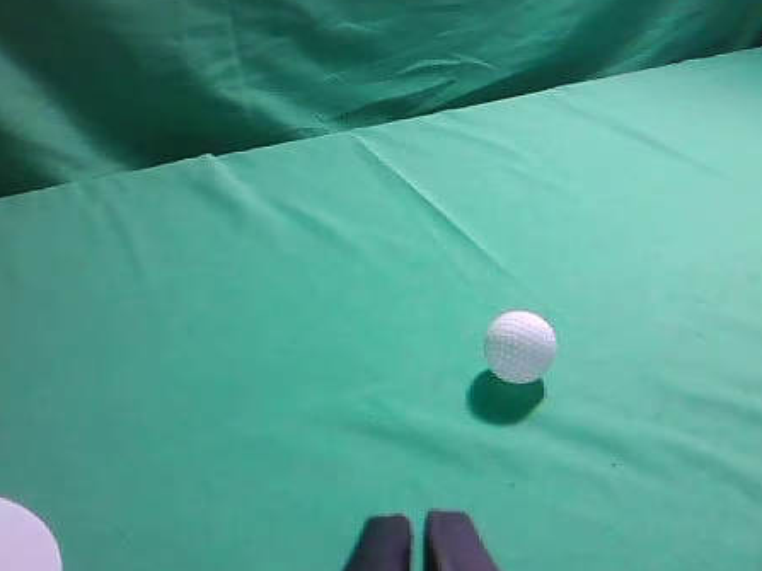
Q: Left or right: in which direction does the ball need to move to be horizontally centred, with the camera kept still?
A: left
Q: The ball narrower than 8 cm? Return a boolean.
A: True
